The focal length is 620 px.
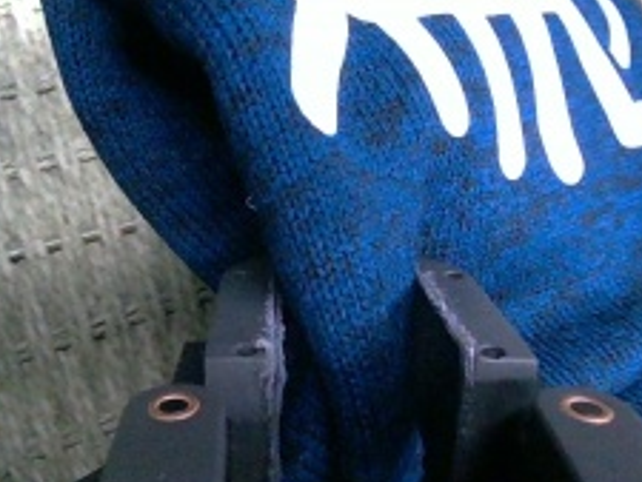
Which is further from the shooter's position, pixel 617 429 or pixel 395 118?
pixel 395 118

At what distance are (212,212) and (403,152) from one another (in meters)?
0.03

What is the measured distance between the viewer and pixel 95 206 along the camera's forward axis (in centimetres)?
18.3

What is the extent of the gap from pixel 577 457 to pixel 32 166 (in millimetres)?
168

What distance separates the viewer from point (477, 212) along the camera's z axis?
4.50 inches

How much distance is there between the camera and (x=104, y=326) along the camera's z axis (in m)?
0.17

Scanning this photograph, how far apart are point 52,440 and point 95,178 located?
0.08 m

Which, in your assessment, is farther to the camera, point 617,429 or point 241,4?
point 241,4

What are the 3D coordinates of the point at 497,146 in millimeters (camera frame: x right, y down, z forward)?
(33, -18, 121)

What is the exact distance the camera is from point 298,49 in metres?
0.09

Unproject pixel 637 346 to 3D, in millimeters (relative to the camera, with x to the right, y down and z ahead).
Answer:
(61, 21, 122)

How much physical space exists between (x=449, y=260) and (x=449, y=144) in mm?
20

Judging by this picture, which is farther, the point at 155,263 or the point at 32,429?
the point at 155,263

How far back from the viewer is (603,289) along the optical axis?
131 millimetres

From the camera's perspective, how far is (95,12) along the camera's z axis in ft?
0.31

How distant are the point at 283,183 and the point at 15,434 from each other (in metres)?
0.12

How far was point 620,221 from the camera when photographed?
0.475 ft

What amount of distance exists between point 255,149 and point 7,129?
12.6 centimetres

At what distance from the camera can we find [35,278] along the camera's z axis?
0.17 m

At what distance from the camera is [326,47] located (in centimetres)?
9.7

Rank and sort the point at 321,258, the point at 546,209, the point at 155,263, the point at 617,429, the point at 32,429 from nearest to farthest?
the point at 617,429 < the point at 321,258 < the point at 546,209 < the point at 32,429 < the point at 155,263

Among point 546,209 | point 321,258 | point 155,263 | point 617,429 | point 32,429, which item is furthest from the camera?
point 155,263

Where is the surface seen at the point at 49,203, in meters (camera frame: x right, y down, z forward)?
(-0.080, -0.011, 0.179)
